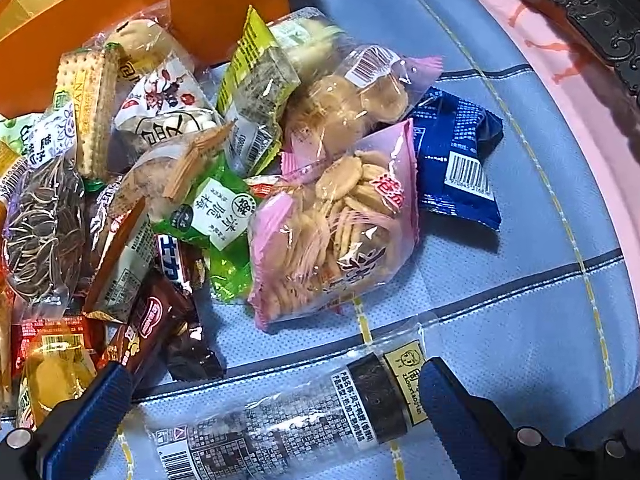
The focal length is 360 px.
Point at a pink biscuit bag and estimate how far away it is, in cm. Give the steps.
Position in the image: (334, 231)
Edges: (252, 266), (415, 192)
Apparent span = sqrt((415 - 252)**2 + (266 - 192)**2) = 179 px
Physical span ~ 7.9 cm
Depth = focal length * physical span / apparent span = 360 * 7.9 / 179 = 15.9 cm
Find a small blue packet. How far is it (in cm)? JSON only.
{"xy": [450, 126], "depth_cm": 16.5}
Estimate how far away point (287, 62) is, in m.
0.17
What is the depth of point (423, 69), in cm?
15.4
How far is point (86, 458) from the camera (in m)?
0.07
